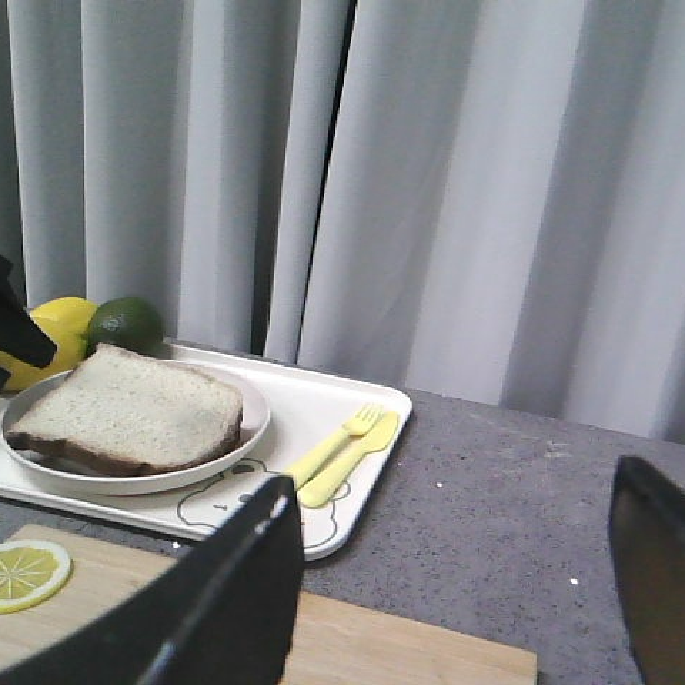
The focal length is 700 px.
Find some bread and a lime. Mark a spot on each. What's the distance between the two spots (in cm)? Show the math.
Bread: pixel (130, 414), depth: about 52.0 cm
Lime: pixel (124, 321), depth: about 65.0 cm
Difference across the image: about 9.4 cm
Depth difference = 65.0 - 52.0 = 13.0 cm
Distance = sqrt(difference across the image^2 + depth difference^2) = sqrt(9.4^2 + 13.0^2) = 16.0 cm
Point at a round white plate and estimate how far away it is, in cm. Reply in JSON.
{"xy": [60, 474], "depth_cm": 47.0}
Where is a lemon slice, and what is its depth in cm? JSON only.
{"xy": [32, 567], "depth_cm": 40.4}
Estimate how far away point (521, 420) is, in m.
0.706
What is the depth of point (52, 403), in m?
0.517
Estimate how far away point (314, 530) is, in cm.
49.2
